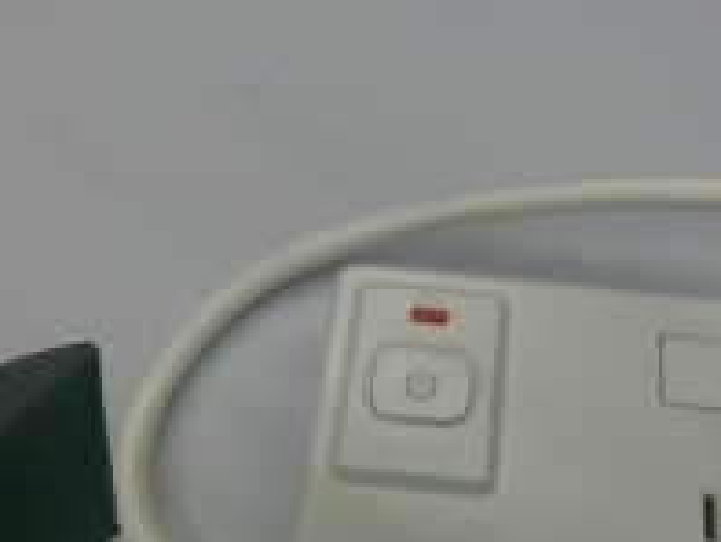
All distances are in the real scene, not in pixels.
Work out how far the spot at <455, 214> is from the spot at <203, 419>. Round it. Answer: 3 inches.
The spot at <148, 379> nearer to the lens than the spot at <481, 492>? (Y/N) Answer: N.
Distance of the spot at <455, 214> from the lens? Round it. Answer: 7 inches.
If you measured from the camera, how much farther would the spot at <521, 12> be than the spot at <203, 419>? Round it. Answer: 2 inches.
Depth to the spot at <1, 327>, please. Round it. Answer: 7 inches.
